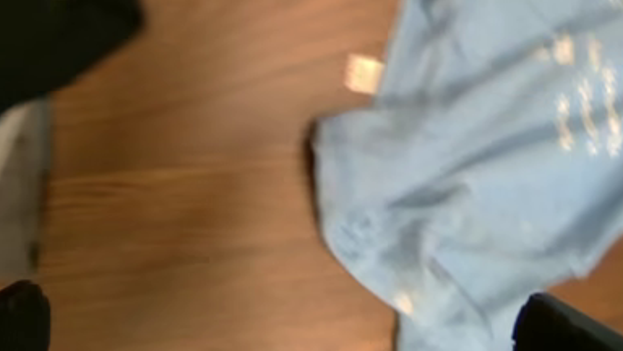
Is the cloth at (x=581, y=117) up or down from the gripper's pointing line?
To aim directly at the cloth at (x=581, y=117), the end effector must shift, in its own frame, down.
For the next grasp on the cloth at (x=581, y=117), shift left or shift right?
The cloth at (x=581, y=117) lies to the gripper's right.
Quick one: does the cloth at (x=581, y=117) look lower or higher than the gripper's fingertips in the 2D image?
The cloth at (x=581, y=117) is higher in the 2D image.
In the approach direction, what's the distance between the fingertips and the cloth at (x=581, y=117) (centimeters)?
Moving straight along its axis, the tool tip reaches the level of the cloth at (x=581, y=117) after 33.1 centimetres.
